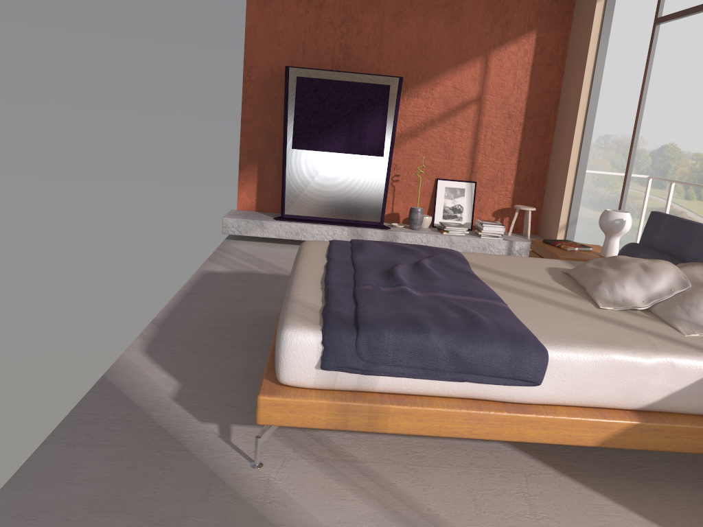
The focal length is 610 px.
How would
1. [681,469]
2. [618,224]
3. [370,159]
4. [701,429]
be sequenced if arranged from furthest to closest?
[370,159], [618,224], [681,469], [701,429]

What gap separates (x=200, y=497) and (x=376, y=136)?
15.6 ft

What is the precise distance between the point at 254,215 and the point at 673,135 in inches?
743

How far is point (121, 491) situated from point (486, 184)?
5.58m

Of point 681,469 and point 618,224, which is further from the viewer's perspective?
point 618,224

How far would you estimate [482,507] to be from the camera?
7.49 feet

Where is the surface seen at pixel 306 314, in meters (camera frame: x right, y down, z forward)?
(-0.19, 0.21, 2.54)

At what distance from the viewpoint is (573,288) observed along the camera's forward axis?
3384mm

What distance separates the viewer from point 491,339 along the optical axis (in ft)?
7.85

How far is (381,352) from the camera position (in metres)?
2.35

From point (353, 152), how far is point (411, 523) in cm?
471

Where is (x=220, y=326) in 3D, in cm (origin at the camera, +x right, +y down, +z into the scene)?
(-85, 41, 394)

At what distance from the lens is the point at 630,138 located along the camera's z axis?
21515 millimetres

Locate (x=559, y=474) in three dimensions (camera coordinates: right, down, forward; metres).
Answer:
(0.88, 0.89, 2.56)

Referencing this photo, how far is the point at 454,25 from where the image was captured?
6.53 metres

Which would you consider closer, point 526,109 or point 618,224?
point 618,224

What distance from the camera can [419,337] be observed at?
2.35 meters

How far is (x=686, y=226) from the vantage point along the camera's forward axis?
367 centimetres

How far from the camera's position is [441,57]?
6.60 metres

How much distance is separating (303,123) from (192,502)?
474 centimetres

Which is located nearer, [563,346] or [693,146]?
[563,346]

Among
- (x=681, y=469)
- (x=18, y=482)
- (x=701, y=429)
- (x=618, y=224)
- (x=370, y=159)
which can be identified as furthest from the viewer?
(x=370, y=159)

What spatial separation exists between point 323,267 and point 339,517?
1497 mm
